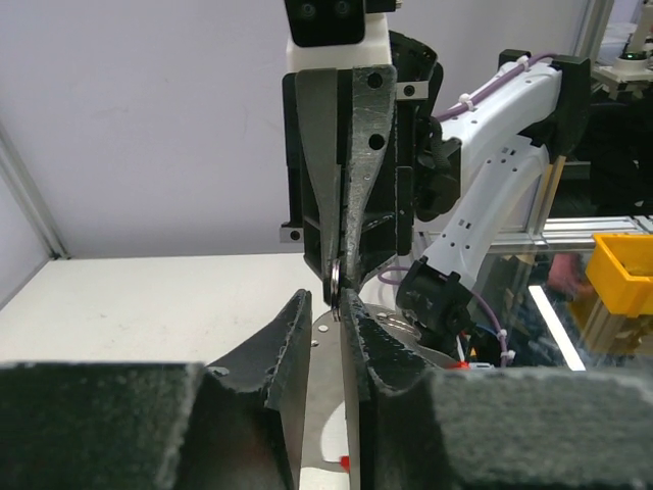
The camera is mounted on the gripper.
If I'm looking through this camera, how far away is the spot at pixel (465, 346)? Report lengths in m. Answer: 0.583 m.
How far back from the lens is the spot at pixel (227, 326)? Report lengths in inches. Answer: 25.4 in.
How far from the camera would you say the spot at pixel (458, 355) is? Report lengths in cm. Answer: 56.1 cm.
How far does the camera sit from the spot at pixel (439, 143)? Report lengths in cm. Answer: 34.0 cm.
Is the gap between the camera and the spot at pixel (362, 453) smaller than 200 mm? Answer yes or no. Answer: Yes.
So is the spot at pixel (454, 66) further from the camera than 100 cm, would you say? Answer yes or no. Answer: No.
